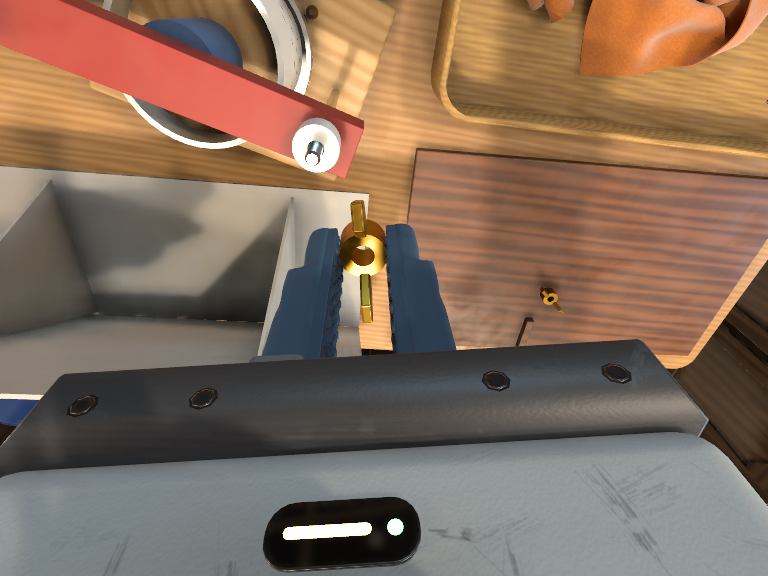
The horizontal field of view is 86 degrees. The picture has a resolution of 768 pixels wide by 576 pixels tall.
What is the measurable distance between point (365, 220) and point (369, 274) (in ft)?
0.07

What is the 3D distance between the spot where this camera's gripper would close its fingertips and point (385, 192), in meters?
0.31

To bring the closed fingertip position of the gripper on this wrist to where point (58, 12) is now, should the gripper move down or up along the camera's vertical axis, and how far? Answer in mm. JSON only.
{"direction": "up", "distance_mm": 120}

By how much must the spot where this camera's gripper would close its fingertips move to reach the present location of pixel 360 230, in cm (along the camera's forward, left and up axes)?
(-2.7, 0.0, 0.3)

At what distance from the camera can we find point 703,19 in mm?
350

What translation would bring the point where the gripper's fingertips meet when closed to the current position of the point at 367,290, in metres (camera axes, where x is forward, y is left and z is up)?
(-0.007, -0.002, -0.016)

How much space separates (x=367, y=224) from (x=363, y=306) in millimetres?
31

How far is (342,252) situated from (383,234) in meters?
0.02

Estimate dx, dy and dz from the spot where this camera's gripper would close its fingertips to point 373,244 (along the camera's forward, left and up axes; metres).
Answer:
(-0.011, -0.004, 0.000)

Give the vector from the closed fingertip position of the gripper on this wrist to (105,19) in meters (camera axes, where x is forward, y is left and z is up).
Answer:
(0.043, 0.130, 0.118)

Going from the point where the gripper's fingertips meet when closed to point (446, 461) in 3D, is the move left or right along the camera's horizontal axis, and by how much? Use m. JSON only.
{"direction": "right", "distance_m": 0.017}

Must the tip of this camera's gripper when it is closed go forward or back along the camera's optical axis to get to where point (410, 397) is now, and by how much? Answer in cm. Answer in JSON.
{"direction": "back", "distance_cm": 9.4}

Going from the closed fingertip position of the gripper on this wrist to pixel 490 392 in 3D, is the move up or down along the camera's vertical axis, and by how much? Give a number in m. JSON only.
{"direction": "down", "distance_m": 0.033}

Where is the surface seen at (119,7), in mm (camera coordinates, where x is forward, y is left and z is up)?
(264, 168, 178)

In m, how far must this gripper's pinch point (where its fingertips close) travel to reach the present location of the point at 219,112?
0.14

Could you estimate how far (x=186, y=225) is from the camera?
0.47 metres

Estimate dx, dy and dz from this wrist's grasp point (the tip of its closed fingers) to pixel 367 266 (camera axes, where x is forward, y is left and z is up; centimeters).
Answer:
(-0.6, -0.2, -0.7)

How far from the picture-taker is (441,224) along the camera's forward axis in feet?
1.56

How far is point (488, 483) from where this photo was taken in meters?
0.06

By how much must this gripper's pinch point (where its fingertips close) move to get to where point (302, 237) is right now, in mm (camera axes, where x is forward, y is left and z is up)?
(323, 87, 44)
